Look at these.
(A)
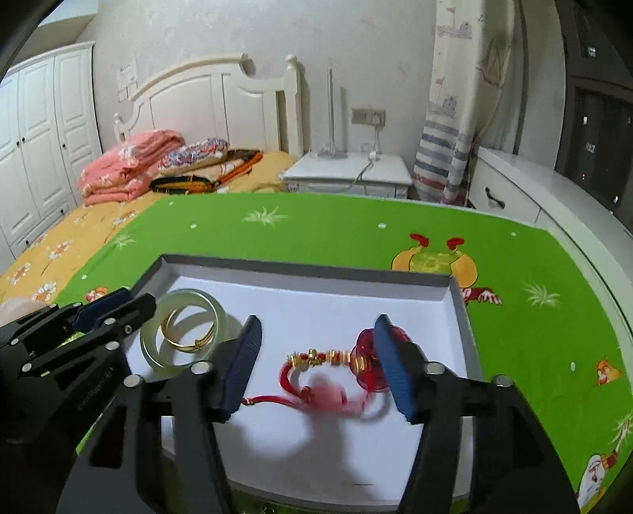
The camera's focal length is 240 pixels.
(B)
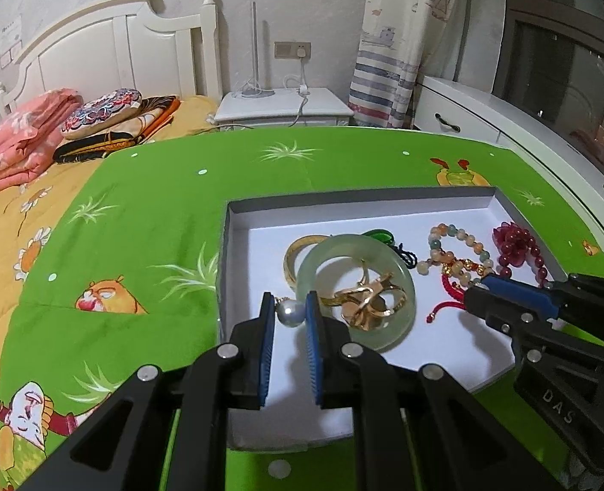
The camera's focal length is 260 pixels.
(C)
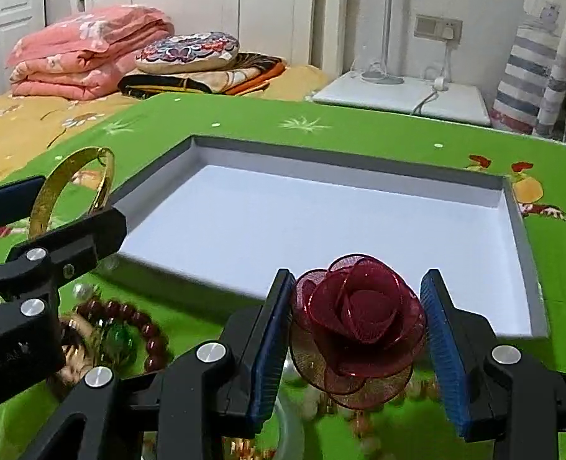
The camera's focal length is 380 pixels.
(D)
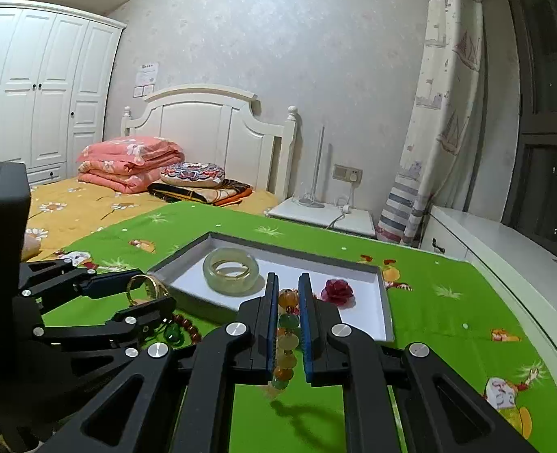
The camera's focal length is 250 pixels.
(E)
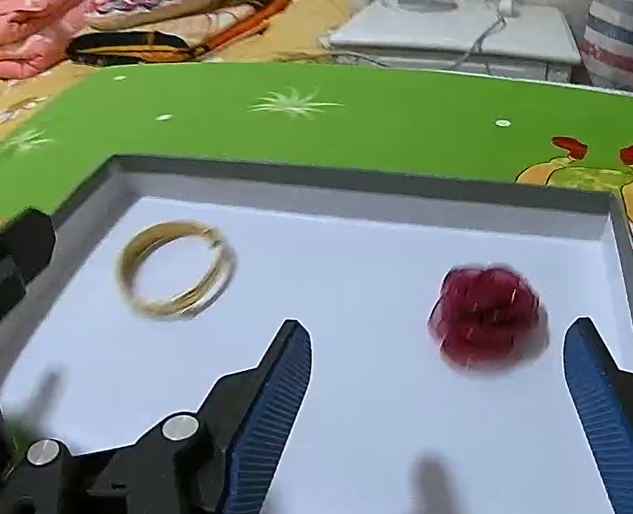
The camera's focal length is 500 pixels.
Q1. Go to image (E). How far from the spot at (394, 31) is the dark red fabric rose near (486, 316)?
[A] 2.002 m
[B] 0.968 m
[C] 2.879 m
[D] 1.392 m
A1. [B] 0.968 m

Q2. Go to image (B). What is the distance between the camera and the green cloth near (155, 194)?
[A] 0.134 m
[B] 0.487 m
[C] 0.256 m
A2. [C] 0.256 m

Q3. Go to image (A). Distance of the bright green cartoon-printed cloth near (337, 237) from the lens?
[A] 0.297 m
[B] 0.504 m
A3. [A] 0.297 m

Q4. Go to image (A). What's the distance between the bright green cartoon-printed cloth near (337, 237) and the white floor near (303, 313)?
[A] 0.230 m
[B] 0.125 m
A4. [B] 0.125 m

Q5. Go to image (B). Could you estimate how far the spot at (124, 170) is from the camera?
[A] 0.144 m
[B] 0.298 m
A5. [B] 0.298 m

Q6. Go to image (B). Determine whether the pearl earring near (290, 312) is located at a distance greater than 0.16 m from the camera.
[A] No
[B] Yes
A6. [A] No

